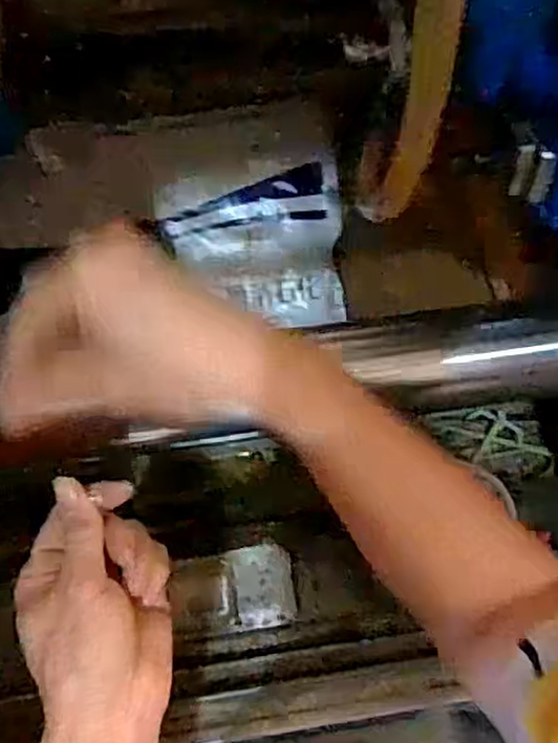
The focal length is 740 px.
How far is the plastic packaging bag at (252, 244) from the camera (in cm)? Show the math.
Edge pixels: (159, 232), (341, 232)
True span ≈ 26.4 cm
Span in the image = 341 - 159 = 182 px
Distance from the camera = focal length * true span / span in the image = 740 * 26.4 / 182 = 107.3 cm
